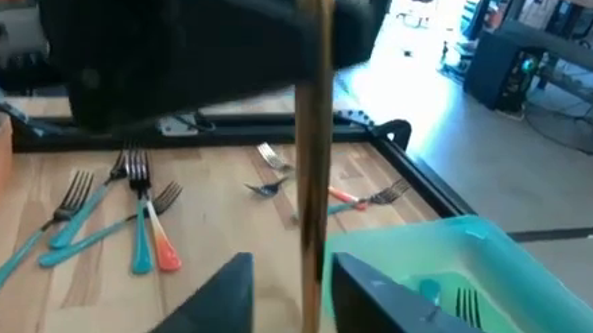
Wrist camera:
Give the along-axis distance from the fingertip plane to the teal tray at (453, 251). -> 0.310 m
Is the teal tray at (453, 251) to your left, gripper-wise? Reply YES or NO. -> NO
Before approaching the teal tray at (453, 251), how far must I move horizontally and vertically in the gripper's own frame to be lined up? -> right by 0.188 m; down by 0.153 m
